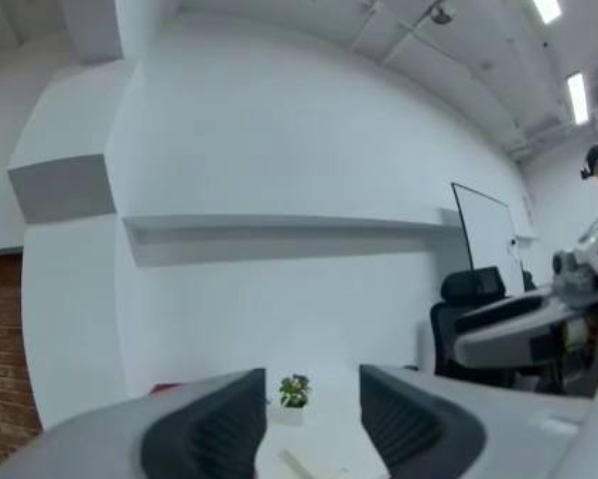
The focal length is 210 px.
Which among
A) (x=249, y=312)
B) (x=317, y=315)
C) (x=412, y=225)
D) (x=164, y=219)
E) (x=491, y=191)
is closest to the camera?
(x=164, y=219)

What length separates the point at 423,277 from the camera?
1194mm

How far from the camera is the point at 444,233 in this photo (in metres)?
1.341

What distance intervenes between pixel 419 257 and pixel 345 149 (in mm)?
783

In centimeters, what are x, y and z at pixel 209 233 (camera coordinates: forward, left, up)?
(82.9, 35.9, 2.7)

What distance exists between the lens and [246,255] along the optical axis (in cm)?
86.0

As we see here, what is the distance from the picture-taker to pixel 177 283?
2.423 ft

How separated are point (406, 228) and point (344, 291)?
554 mm

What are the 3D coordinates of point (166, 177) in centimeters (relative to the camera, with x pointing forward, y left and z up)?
(68.2, 46.6, 22.9)

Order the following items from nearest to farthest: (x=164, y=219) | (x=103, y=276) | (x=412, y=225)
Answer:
(x=103, y=276) < (x=164, y=219) < (x=412, y=225)

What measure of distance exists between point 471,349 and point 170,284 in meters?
0.873

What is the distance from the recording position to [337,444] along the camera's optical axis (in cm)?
38.0

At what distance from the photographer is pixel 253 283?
0.840 meters

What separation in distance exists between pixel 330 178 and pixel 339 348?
2.533 ft

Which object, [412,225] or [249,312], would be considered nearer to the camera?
[249,312]

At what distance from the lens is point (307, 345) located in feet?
2.784

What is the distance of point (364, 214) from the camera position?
3.084 ft

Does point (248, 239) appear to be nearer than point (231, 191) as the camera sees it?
No

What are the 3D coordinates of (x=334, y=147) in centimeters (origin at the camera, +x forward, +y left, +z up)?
(98.9, -16.7, 44.2)

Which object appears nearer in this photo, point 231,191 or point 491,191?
point 231,191

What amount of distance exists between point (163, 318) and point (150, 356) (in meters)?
0.156

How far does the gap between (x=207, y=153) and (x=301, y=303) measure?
2.347 ft

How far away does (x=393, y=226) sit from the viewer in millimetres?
1123
